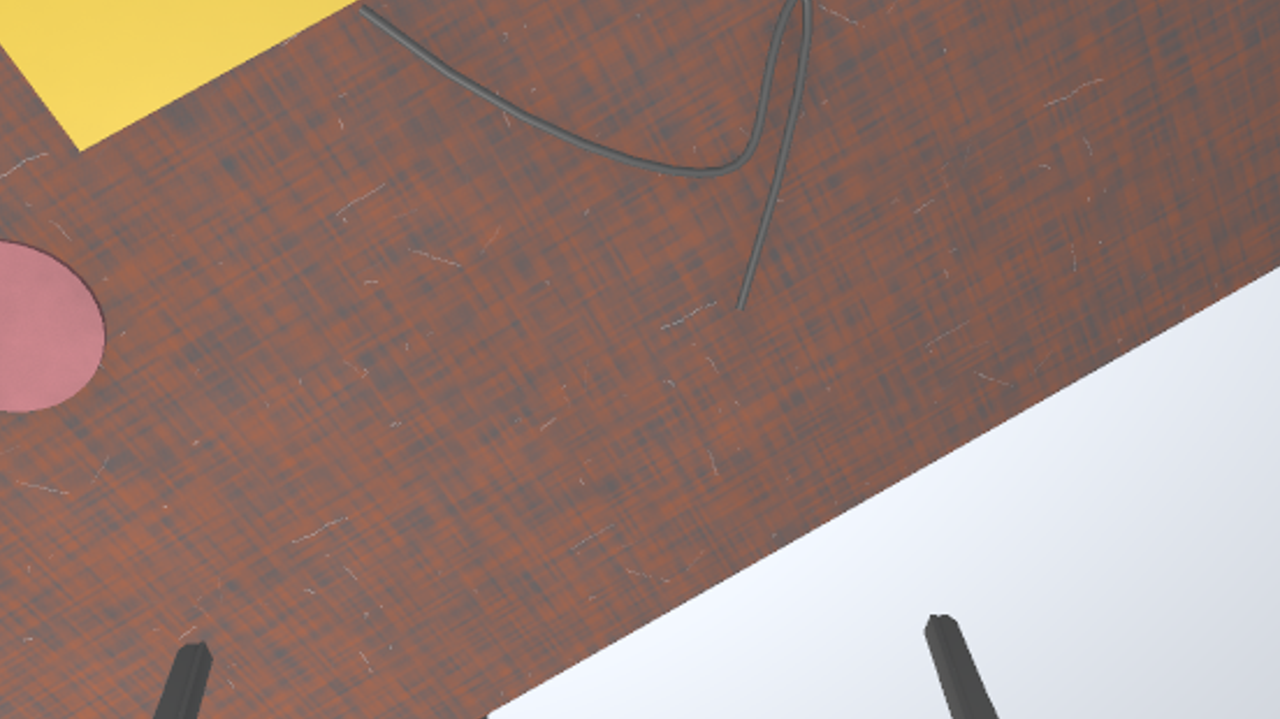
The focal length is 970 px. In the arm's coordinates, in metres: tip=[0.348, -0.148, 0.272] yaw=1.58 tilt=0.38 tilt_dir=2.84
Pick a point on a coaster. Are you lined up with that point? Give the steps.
Coaster: pixel (5, 325)
Where the gripper would land: (467, 133)
Error right in the image ≈ -0.222 m
Error up in the image ≈ -0.081 m
Image right, in the arm's axes = (cos(yaw), sin(yaw)) = (cos(1.58), sin(1.58)) = (-0.009, 1.000)
Image up, in the arm's axes = (-sin(yaw), cos(yaw)) = (-1.000, -0.009)
Move = error right × image right + error up × image up = -0.222 × (-0.009, 1.000) + (-0.081) × (-1.000, -0.009) = (0.083, -0.221) m
New position = tip + move = (0.348, -0.148) + (0.083, -0.221) = (0.431, -0.369) m
Length of the move = √(0.083² + (-0.221)²) = 0.236 m
Lined up (within 0.02 m)? 0.236 ≥ 0.02, so no
